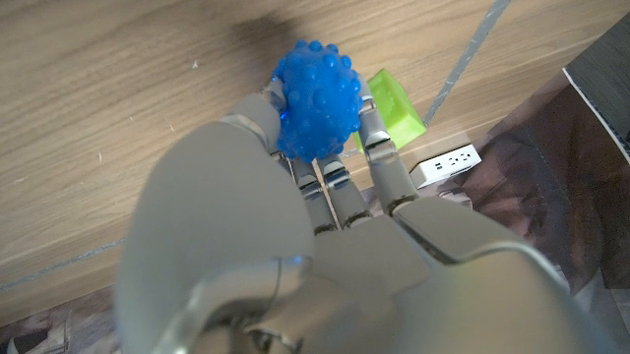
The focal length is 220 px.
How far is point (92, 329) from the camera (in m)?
0.56
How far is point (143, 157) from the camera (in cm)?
20.5
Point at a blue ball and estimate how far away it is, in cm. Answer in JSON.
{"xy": [320, 82], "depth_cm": 10.9}
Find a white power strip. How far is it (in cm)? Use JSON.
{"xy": [454, 162], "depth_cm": 52.2}
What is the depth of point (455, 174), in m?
0.56
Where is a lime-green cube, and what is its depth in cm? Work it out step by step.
Pixel: (406, 127)
Opposite edges: (375, 75), (412, 140)
Apparent size = √((412 - 375)² + (140 - 75)²) = 75 px
Real size ≈ 7.0 cm
Depth = focal length · real size / apparent size = 220 · 7.0 / 75 = 20.5 cm
